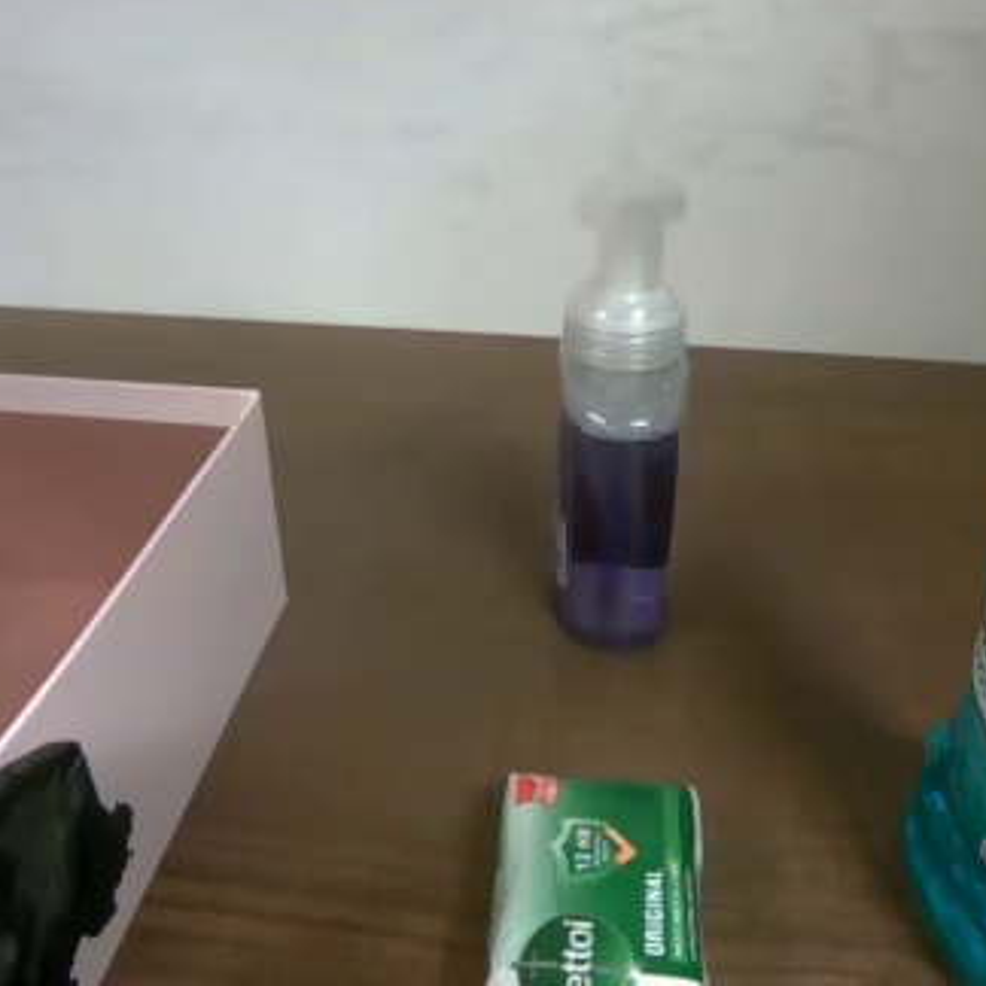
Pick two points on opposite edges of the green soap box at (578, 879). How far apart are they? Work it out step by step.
Physical span: about 5.1 cm
Endpoints: (497, 879), (698, 879)
Apparent span = 698 - 497 = 201 px
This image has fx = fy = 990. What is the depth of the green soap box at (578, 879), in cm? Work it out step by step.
Distance = focal length * physical span / apparent span = 990 * 5.1 / 201 = 25.1 cm
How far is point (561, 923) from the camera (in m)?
0.236
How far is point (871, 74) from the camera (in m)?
0.556
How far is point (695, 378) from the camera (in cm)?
58.7
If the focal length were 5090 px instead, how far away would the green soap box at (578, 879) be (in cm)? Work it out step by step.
Distance = focal length * physical span / apparent span = 5090 * 5.1 / 201 = 129.1 cm
